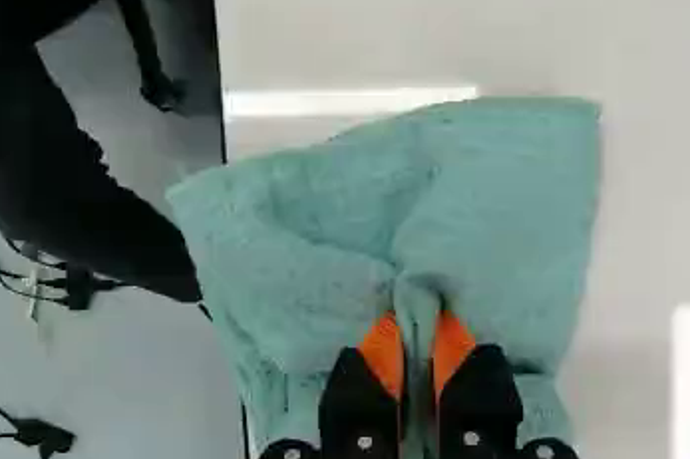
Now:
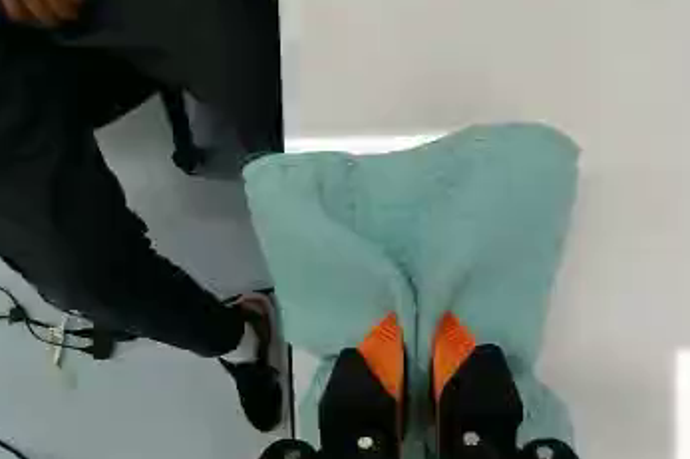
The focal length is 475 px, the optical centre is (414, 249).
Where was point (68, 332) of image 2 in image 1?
[41, 283]
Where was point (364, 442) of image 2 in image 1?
moved
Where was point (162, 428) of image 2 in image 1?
[146, 381]
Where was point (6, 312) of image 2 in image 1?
out of view
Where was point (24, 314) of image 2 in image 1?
out of view
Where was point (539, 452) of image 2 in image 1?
on the gripper
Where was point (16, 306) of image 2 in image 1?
out of view
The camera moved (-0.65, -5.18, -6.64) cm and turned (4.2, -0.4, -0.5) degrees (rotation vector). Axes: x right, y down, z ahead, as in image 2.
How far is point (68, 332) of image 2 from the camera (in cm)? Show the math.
Same point in image 1: (41, 283)
Lens distortion: small
With the camera's turn undone = (41, 283) rotated by (-4.2, 0.4, 0.5) degrees = (43, 315)
Shift in x = 43 - 68 = -25 px
Pixels from centre = 43 - 414 = -371 px
Depth = (focal length · move right - pixels from centre · move ahead) / shift = (475 · (-0.65) - (-371) · (-6.64)) / (-25) = (-308.75 - 2463.44) / (-25) = -2772.19 / (-25) = 110.9 cm
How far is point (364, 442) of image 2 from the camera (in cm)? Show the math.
Same point in image 1: it moved, so can't triangulate
Depth ≈ 12.4 cm
